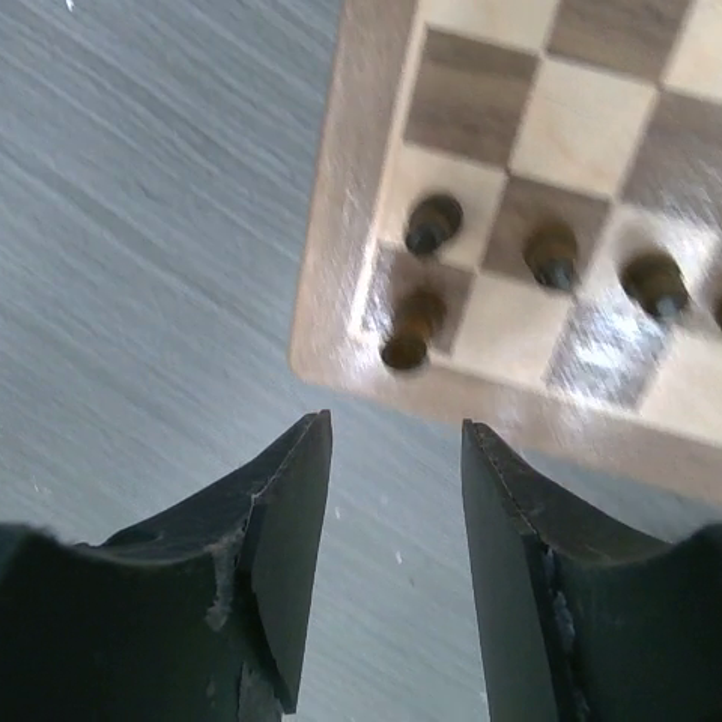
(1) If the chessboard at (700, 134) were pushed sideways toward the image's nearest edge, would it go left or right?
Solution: right
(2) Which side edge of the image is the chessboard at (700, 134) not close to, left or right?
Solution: left
